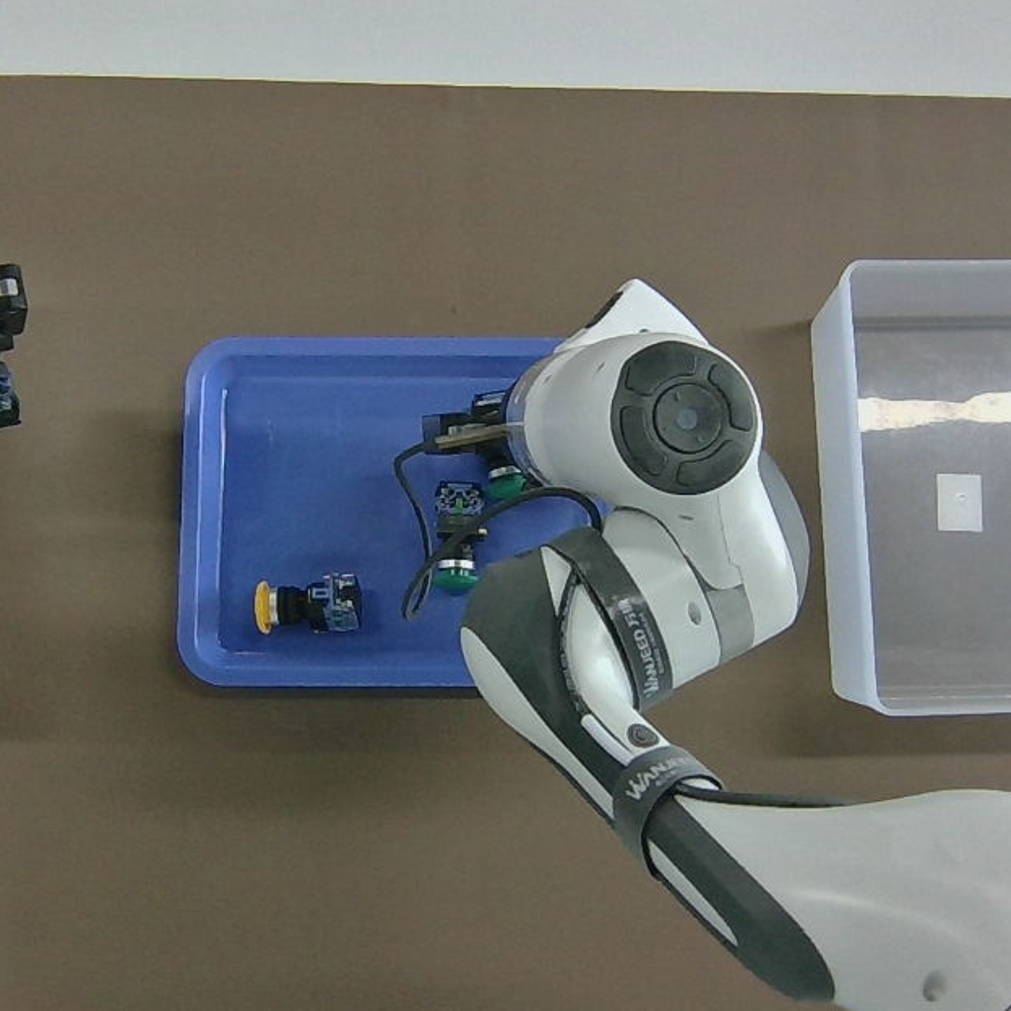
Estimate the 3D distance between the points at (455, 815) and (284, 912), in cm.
14.8
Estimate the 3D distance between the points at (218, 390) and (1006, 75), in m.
0.710
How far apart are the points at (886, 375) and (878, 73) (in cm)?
26.4
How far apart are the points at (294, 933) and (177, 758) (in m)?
0.159
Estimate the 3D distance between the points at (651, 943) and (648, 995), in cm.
3.7
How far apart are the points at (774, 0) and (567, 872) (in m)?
0.742
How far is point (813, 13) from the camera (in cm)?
94.6
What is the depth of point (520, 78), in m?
0.934
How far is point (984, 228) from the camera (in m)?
0.923
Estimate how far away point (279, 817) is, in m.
0.850
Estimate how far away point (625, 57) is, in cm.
93.6
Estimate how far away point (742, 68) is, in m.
0.938
